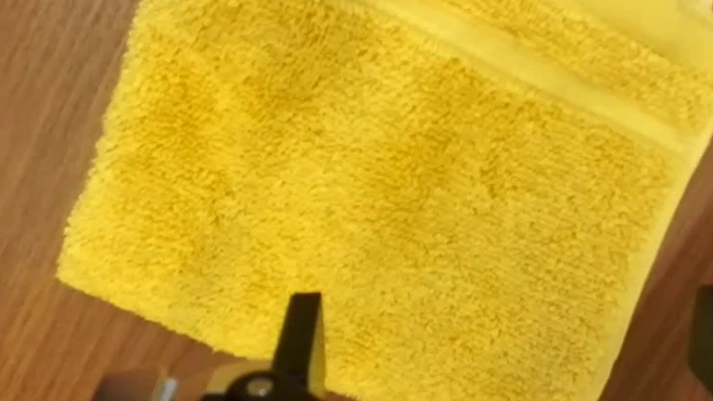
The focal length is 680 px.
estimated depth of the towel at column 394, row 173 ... 22.7 cm
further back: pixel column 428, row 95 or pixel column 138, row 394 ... Pixel column 428, row 95
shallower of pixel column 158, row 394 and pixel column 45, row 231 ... Pixel column 158, row 394
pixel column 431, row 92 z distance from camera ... 22.1 cm
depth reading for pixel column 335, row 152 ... 22.5 cm
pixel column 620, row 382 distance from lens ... 24.9 cm
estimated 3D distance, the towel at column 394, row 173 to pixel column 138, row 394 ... 13.4 cm
